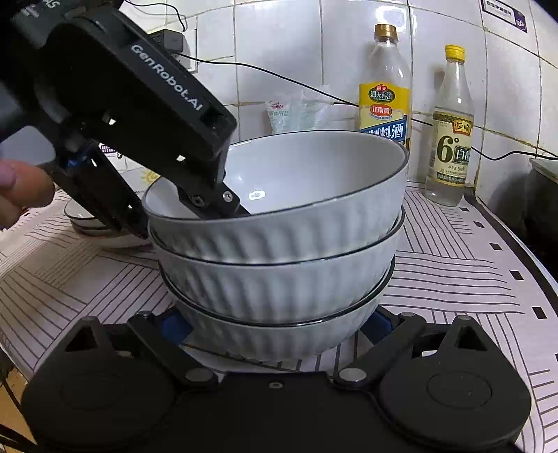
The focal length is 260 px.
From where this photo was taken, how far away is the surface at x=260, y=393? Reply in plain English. The surface at x=260, y=393 is at a depth of 2.1 in.
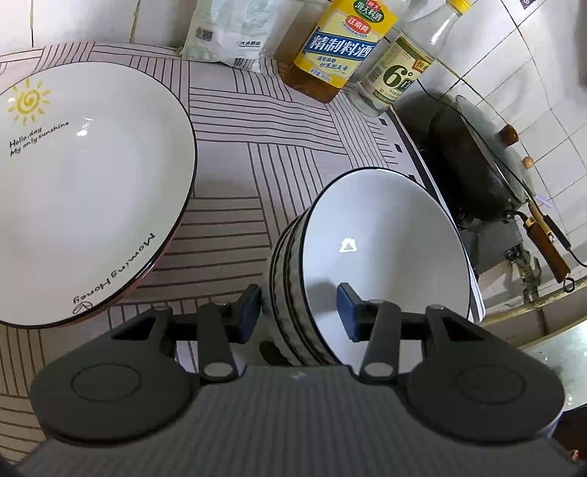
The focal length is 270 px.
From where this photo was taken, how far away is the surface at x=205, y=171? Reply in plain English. The surface at x=205, y=171 is at a depth of 8.5 in.
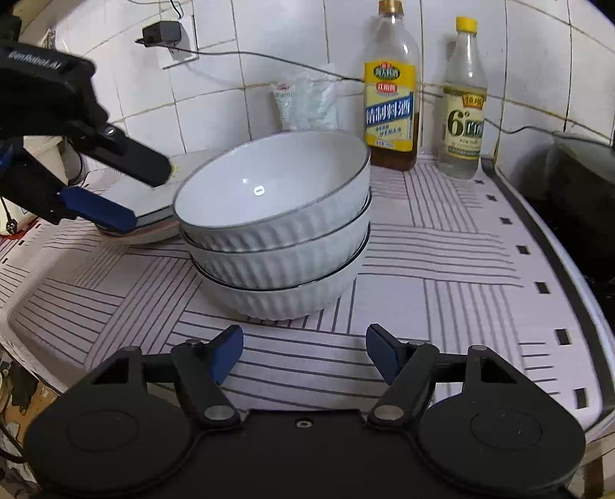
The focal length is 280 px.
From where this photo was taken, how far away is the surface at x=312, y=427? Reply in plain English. The surface at x=312, y=427 is at a depth of 2.1 in.
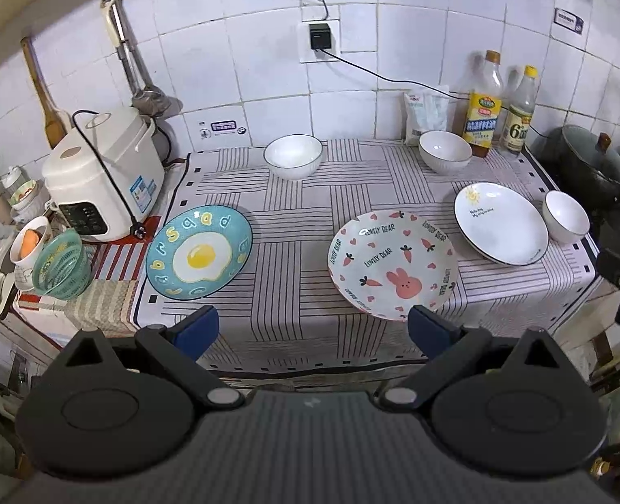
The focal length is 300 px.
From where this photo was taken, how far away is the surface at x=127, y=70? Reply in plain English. The surface at x=127, y=70 is at a depth of 19.1 in.
